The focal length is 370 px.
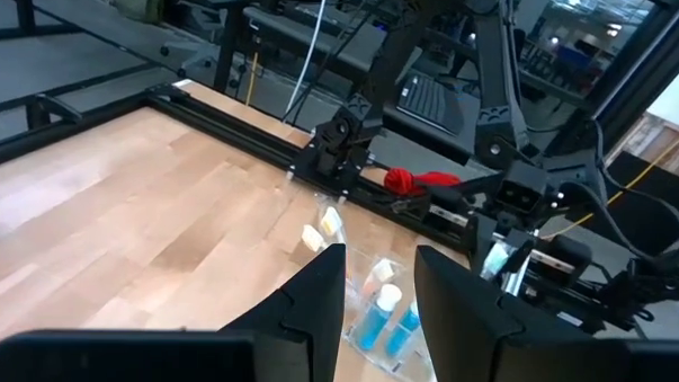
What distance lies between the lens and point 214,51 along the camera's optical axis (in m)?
3.18

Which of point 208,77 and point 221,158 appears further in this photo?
point 208,77

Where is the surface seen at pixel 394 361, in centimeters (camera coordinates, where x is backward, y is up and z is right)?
(-44.3, -20.9, 6.8)

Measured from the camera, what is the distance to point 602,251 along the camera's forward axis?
9.761 feet

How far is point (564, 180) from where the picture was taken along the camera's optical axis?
43.8 centimetres

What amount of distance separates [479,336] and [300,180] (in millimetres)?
630

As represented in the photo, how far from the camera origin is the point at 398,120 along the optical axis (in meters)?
0.98

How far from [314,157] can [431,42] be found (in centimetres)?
312.3

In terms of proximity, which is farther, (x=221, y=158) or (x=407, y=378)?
(x=221, y=158)

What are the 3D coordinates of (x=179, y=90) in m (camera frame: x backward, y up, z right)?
(-0.751, 0.205, -0.328)

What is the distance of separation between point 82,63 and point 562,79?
3.84m

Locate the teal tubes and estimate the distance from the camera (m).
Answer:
[377,320], 0.408 m

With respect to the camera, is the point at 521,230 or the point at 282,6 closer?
the point at 521,230

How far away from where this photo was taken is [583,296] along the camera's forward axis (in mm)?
678

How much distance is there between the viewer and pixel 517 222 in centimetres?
42.0

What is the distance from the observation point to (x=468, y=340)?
6.8 cm

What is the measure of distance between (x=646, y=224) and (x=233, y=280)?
12.299 feet

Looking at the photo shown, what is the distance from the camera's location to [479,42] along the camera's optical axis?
46.9cm
